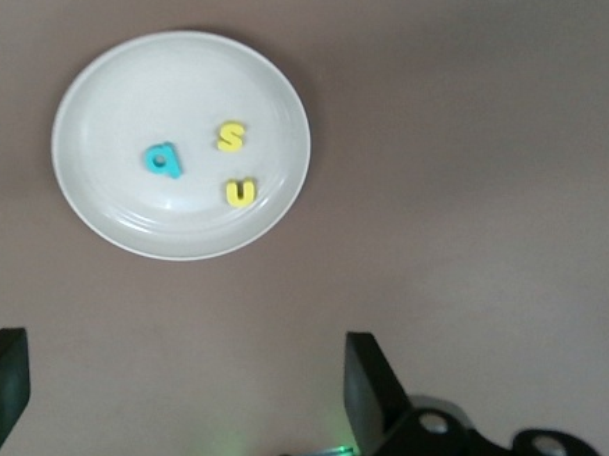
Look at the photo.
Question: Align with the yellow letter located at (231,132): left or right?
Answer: Right

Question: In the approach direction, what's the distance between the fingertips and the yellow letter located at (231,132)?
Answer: 10.7 in

